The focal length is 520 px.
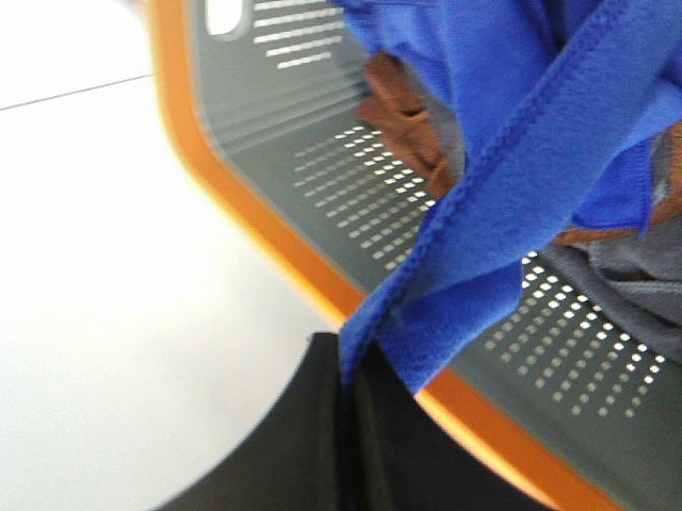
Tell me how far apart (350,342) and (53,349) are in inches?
12.72

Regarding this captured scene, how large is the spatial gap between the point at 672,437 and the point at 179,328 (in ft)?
0.995

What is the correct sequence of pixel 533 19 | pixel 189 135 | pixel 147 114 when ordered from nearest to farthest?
pixel 533 19
pixel 189 135
pixel 147 114

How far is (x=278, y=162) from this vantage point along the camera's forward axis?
0.355 metres

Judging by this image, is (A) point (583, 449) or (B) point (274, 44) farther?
(B) point (274, 44)

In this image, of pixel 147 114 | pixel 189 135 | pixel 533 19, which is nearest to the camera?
pixel 533 19

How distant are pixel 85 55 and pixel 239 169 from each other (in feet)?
1.079

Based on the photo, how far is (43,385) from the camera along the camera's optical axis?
13.57 inches

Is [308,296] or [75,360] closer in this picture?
[308,296]

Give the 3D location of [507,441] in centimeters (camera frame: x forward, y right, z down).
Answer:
(25.5, 8.1, 10.1)

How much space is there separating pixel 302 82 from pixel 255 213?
0.123m

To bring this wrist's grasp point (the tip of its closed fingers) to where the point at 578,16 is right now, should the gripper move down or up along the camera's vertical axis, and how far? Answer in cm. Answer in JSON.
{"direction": "up", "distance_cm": 13.0}

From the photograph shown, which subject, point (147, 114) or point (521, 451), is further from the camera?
point (147, 114)

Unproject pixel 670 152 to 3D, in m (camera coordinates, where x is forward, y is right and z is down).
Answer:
(0.270, 0.168, -0.040)

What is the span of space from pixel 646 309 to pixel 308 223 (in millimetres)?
199

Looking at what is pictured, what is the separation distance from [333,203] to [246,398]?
0.473 ft

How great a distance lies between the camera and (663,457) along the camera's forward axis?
259 mm

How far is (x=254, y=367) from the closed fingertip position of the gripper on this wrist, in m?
0.261

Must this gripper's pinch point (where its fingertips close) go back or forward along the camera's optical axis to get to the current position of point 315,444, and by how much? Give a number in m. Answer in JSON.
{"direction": "back", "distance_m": 0.047}

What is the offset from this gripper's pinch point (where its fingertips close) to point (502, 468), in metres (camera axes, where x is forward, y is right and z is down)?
(0.128, 0.077, 0.079)

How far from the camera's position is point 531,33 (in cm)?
25.0

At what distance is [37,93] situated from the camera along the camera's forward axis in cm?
50.6

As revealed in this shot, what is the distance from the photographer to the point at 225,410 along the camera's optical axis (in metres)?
0.353

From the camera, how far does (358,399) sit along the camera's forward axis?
88mm

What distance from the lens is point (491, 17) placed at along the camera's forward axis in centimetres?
24.9

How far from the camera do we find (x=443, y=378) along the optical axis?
0.897 ft

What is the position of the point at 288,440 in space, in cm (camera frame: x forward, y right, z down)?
(7.6, -0.7, 3.0)
